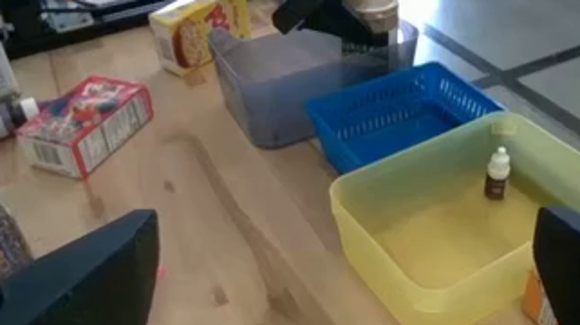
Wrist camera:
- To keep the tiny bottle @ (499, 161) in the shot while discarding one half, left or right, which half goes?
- left
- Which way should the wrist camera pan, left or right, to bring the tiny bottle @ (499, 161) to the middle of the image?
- right
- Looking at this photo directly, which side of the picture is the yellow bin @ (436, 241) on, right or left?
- right
